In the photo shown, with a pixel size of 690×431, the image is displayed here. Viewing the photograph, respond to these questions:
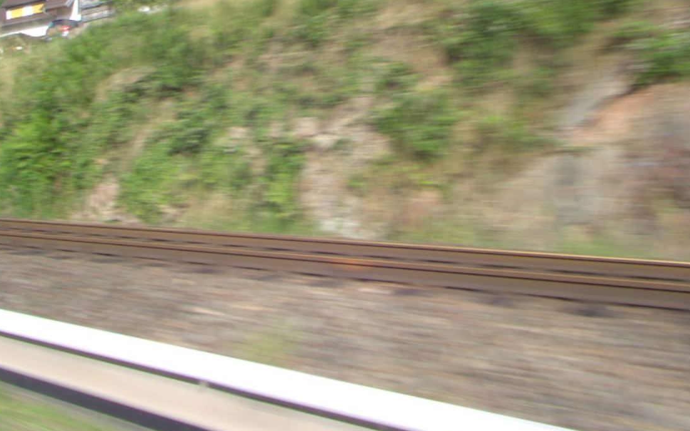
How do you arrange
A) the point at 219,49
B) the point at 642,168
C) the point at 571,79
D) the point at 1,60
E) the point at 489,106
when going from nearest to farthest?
the point at 642,168 < the point at 571,79 < the point at 489,106 < the point at 219,49 < the point at 1,60

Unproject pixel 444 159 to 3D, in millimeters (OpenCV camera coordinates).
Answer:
(1463, -813, 9304)

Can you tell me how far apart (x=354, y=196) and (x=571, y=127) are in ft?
10.8

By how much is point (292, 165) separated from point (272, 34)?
113 inches

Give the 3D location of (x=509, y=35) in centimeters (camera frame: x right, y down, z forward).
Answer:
(242, -258, 921)

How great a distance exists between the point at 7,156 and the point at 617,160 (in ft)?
40.5

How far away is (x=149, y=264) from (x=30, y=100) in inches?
409

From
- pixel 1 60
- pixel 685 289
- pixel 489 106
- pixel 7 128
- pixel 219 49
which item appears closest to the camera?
pixel 685 289

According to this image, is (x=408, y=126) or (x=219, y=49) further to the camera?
(x=219, y=49)

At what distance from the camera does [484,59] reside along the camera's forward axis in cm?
950

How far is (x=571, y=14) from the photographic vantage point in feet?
28.0

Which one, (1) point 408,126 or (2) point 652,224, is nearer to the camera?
(2) point 652,224

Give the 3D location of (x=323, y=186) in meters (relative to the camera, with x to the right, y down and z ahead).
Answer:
(-0.37, -0.46, 10.01)

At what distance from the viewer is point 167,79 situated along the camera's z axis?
39.0 feet

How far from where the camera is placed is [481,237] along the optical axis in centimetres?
858

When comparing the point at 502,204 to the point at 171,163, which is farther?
the point at 171,163

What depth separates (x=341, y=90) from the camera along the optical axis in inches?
396

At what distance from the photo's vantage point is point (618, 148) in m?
8.17

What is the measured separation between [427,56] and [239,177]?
3784 mm

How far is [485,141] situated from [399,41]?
2.46m

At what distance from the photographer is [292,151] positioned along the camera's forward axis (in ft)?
34.5

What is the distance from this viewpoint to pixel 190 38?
12.5 meters

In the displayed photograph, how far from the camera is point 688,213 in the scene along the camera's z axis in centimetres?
784
